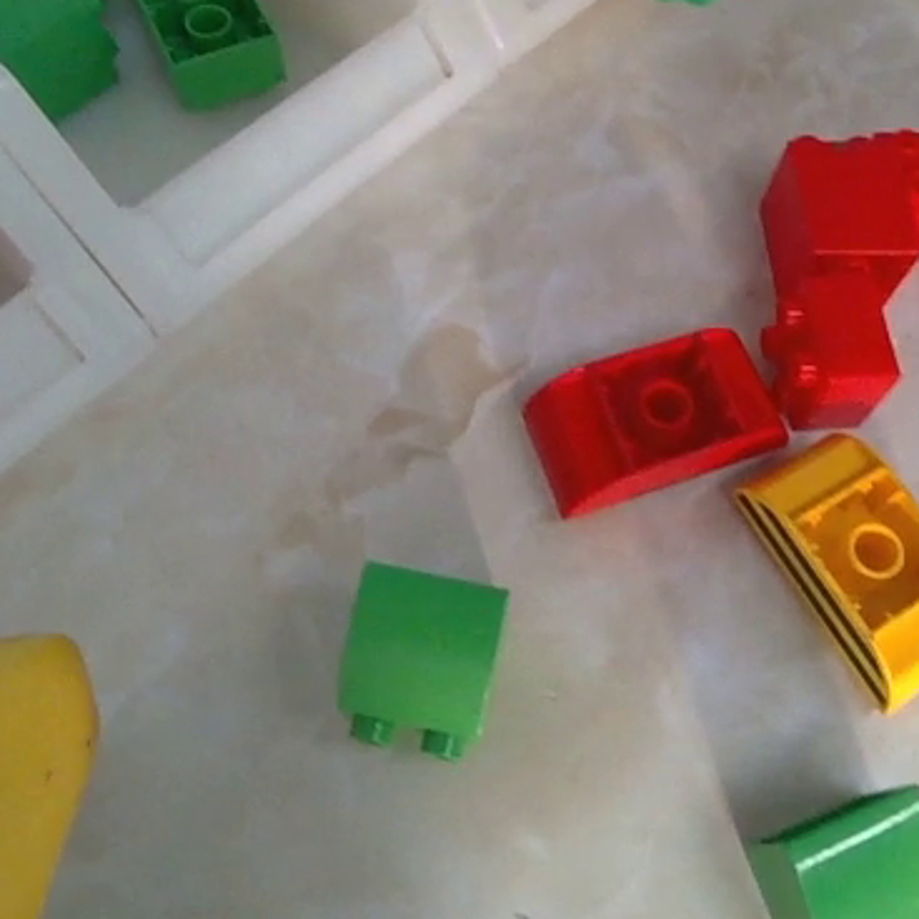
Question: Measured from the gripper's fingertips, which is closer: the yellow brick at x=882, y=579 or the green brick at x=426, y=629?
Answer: The green brick.

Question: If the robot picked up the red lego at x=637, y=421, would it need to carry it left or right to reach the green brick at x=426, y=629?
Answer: Left.

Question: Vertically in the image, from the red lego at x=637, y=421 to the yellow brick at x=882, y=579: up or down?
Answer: Down.

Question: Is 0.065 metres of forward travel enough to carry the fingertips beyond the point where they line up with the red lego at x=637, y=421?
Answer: Nope.

